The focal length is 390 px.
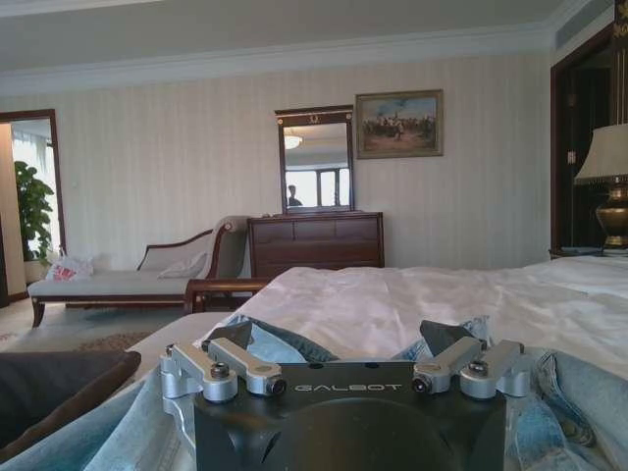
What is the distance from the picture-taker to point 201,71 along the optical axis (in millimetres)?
3768

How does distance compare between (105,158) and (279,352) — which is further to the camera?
(105,158)

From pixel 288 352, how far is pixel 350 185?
325.6cm

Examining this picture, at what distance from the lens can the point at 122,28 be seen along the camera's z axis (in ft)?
10.207

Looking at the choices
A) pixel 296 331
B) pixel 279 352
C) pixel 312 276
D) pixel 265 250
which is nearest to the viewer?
pixel 279 352

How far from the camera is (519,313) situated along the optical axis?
3.166 feet

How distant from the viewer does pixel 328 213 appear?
132.40 inches

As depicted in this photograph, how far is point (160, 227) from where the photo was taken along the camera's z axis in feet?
12.848

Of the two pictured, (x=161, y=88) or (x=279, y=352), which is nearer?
(x=279, y=352)

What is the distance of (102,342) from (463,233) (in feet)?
10.444

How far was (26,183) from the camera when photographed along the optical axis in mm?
4841

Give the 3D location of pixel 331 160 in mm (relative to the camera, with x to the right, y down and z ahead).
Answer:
(154, -766, 3701)

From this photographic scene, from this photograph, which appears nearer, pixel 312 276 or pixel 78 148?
pixel 312 276

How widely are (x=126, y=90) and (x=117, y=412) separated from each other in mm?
4160

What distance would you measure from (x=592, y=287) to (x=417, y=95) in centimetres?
286.6

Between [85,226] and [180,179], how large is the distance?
1.125 metres

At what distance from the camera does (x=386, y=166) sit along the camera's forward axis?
368.3 centimetres

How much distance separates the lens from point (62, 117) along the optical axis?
392.5cm

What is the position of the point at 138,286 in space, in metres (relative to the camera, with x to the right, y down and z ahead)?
(-1.464, 0.377, 3.208)

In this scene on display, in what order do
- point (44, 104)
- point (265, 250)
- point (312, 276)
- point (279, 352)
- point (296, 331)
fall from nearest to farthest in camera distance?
point (279, 352)
point (296, 331)
point (312, 276)
point (265, 250)
point (44, 104)

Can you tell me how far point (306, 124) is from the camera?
369.4 centimetres

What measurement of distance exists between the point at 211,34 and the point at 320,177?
155.1cm

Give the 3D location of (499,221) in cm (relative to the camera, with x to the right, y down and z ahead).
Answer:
(173.2, -18.2, 361.3)
